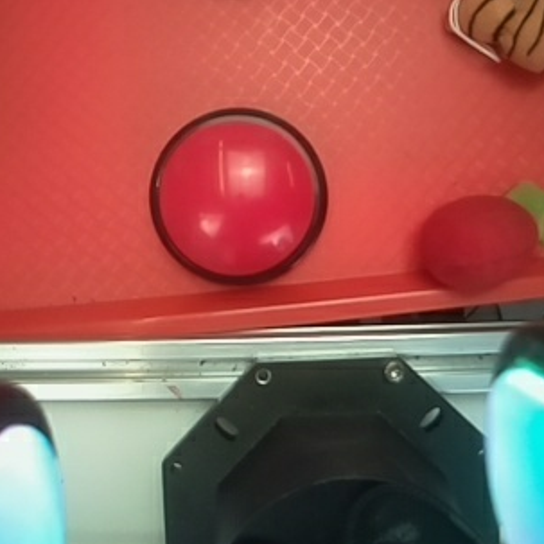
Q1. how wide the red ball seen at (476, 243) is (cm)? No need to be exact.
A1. About 6 cm, judging by the image.

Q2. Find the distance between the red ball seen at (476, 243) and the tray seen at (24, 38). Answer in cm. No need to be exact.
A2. Around 25 cm, point to point.

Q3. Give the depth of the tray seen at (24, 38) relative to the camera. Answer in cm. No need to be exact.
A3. The camera is 31 cm from the tray seen at (24, 38).

